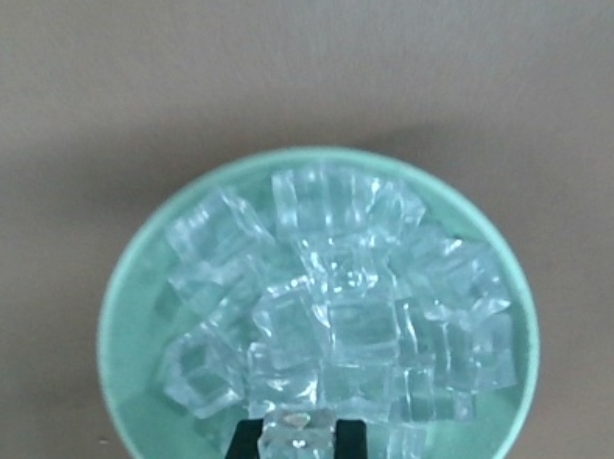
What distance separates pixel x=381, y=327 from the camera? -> 7.8 in
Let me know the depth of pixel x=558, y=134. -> 8.5 in
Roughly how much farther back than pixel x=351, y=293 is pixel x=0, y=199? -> 1.3 in
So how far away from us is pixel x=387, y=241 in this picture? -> 7.6 in
